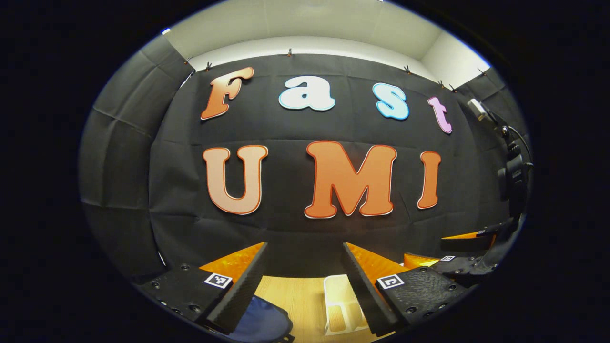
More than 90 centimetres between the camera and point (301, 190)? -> No
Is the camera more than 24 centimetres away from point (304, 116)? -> Yes
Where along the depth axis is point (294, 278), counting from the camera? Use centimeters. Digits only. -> 58.7
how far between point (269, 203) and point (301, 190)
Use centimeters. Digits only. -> 14.3
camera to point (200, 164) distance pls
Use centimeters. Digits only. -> 58.7
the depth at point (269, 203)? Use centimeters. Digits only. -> 57.5
